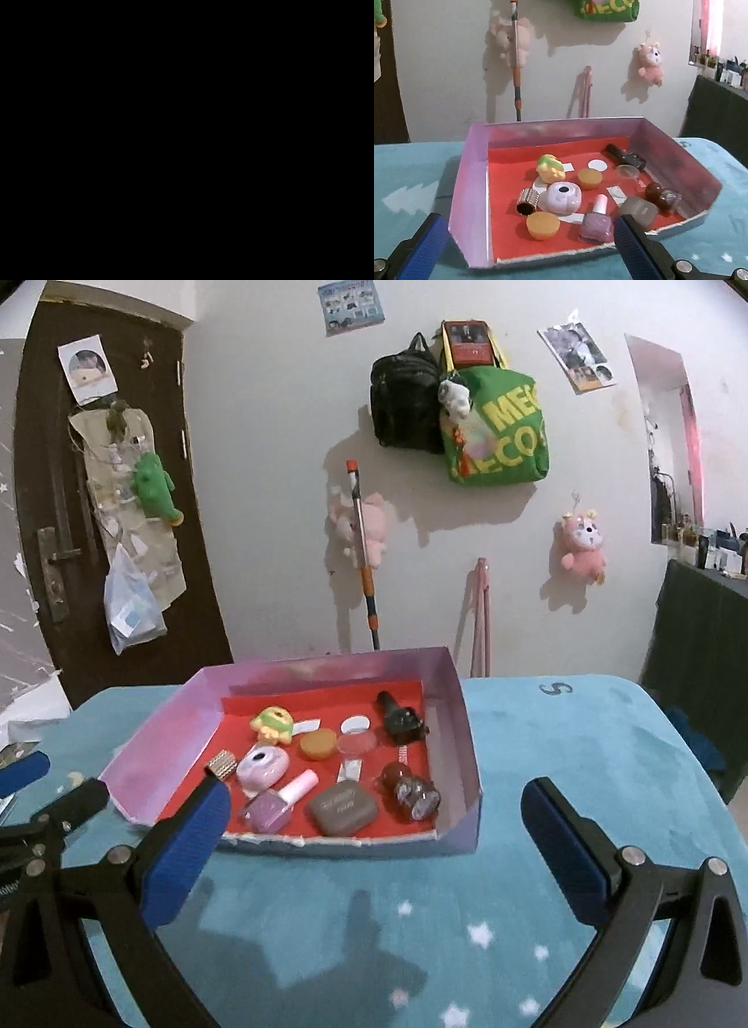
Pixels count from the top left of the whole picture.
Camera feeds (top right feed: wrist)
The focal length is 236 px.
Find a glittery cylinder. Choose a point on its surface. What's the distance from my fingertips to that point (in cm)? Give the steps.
Where the fingertips would meet: pixel (528, 213), depth ~ 13.1 cm
Glittery cylinder: pixel (526, 201), depth ~ 27.7 cm
Forward = object depth - fingertip depth = 27.7 - 13.1 = 14.6 cm
Right of the fingertips ~ -0.2 cm
Down from the fingertips ~ 2.3 cm
Total distance = sqrt(forward**2 + right**2 + down**2) = sqrt(14.6**2 + (-0.2)**2 + 2.3**2) = 14.8 cm
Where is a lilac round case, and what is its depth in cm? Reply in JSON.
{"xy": [564, 197], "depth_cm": 28.3}
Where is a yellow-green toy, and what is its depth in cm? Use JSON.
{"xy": [550, 168], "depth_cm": 32.8}
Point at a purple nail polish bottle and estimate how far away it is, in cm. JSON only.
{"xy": [593, 225], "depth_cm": 24.5}
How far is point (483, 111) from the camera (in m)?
1.290
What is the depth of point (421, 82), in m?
1.183
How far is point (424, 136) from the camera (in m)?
1.353
